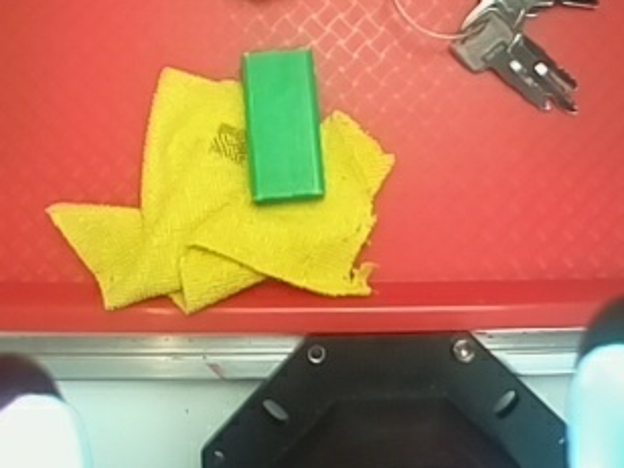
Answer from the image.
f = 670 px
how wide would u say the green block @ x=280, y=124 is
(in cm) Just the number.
2.8
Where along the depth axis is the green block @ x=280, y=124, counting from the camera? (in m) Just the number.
0.261
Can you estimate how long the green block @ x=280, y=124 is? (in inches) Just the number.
2.3
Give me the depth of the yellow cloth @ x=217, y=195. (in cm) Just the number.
26.6
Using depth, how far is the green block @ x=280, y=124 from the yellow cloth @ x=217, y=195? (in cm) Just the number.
3.8
